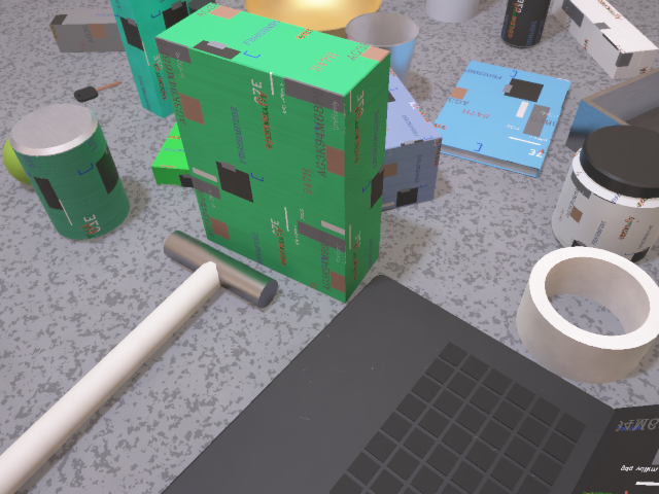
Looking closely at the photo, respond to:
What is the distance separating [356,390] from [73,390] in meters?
0.206

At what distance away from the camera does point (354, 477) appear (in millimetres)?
383

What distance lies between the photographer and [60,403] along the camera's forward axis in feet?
1.346

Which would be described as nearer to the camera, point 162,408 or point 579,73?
point 162,408

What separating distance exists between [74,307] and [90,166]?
124mm

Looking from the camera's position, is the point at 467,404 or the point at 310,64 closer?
the point at 310,64

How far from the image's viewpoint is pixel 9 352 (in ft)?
1.544

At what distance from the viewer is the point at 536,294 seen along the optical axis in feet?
1.436

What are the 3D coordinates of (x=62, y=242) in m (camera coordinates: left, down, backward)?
(0.258, -0.004, -0.555)

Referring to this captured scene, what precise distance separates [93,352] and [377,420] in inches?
9.35

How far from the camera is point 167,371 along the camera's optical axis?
455 mm

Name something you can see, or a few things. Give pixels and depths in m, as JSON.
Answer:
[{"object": "hammer", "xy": [134, 352], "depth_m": 0.441}, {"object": "key", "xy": [92, 92], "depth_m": 0.729}, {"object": "box", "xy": [282, 141], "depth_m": 0.401}]

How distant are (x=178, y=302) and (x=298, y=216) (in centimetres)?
12.3

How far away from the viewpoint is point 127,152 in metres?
0.647

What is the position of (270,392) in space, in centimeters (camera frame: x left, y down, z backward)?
(4.4, 10.8, -42.7)

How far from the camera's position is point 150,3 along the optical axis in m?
0.605

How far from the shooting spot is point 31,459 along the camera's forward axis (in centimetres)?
38.8
